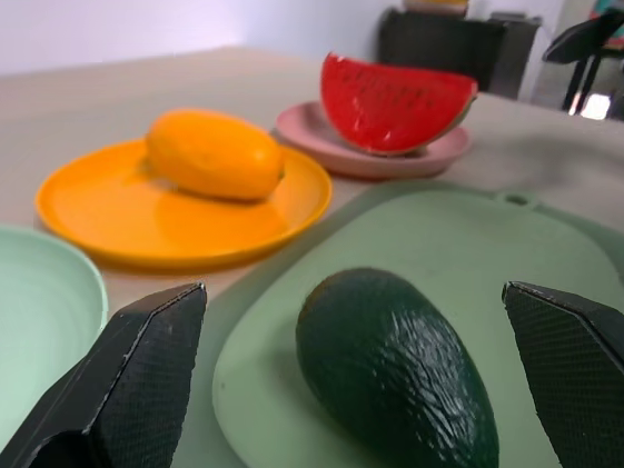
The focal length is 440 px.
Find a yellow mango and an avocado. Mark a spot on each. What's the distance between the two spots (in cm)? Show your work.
Yellow mango: pixel (210, 152), depth: about 30.5 cm
Avocado: pixel (388, 368), depth: about 13.7 cm
Gap in the image plane: about 14.5 cm
Depth gap = 30.5 - 13.7 = 16.8 cm
Straight-line distance = sqrt(gap in the image plane^2 + depth gap^2) = sqrt(14.5^2 + 16.8^2) = 22.2 cm
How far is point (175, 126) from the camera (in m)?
0.306
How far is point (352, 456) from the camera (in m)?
0.156
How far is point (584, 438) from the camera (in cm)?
7.1
